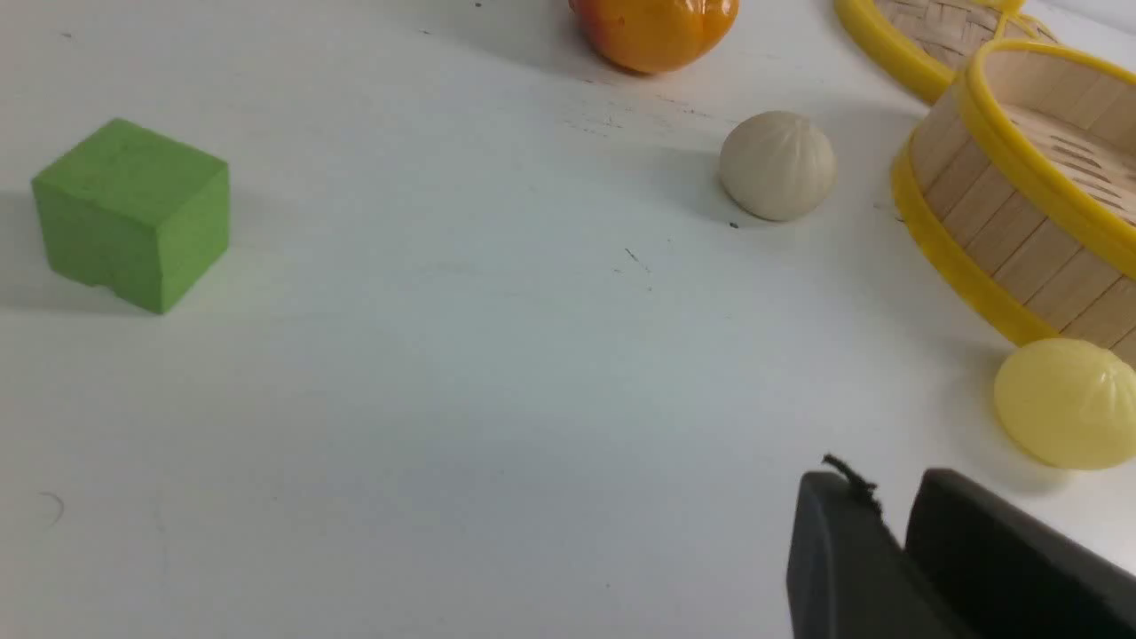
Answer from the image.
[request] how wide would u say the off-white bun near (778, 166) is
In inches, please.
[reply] 1.8 inches
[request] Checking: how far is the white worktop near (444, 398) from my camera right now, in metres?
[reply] 0.239 metres
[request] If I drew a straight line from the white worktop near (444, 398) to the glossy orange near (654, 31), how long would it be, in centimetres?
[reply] 22.4 centimetres
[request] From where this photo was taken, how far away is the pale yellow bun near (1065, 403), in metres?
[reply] 0.289 metres
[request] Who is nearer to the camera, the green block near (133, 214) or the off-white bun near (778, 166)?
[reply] the green block
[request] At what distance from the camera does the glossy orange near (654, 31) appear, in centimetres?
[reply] 37.6 centimetres
